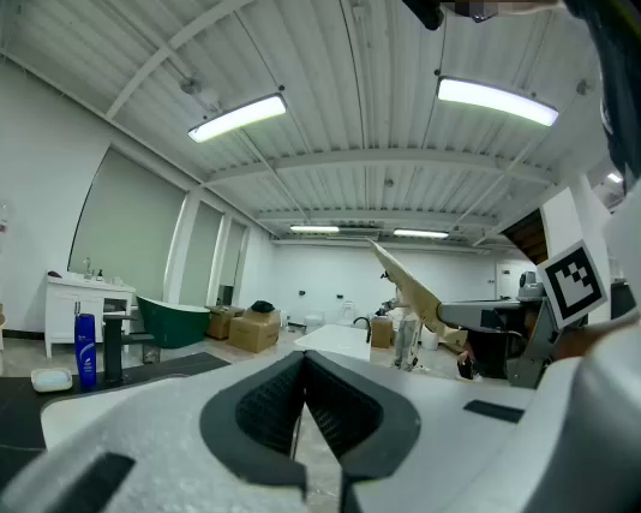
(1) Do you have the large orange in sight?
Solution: Nope
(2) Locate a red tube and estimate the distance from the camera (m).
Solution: No red tube visible
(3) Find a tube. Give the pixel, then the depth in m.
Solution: (411,285), 0.24 metres
